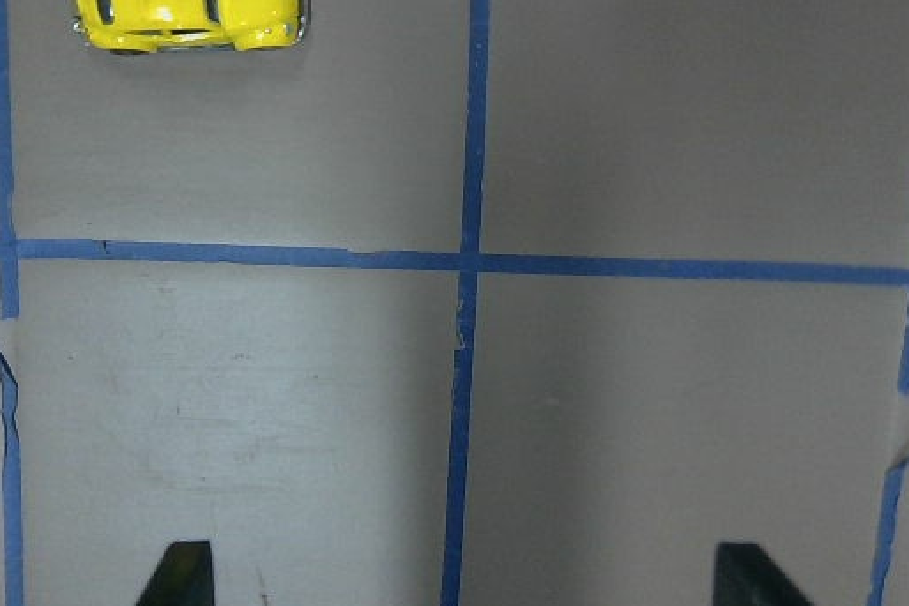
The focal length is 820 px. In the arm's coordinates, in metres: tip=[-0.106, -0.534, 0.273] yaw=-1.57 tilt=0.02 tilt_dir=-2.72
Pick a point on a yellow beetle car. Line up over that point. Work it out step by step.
Yellow beetle car: at (190, 0)
Spot straight below the gripper: (412, 308)
Offset right in the image ~ -0.105 m
Offset up in the image ~ 0.154 m
Image right, in the arm's axes = (cos(yaw), sin(yaw)) = (cos(-1.57), sin(-1.57)) = (0.001, -1.000)
Image up, in the arm's axes = (-sin(yaw), cos(yaw)) = (1.000, 0.001)
Move = offset right * image right + offset up * image up = -0.105 * (0.001, -1.000) + 0.154 * (1.000, 0.001) = (0.154, 0.105) m
Target = tip + move = (-0.106, -0.534) + (0.154, 0.105) = (0.048, -0.429) m
Distance to move = sqrt(0.154**2 + 0.105**2) = 0.186 m
Already lined up (within 0.02 m)? 0.186 >= 0.02, so no
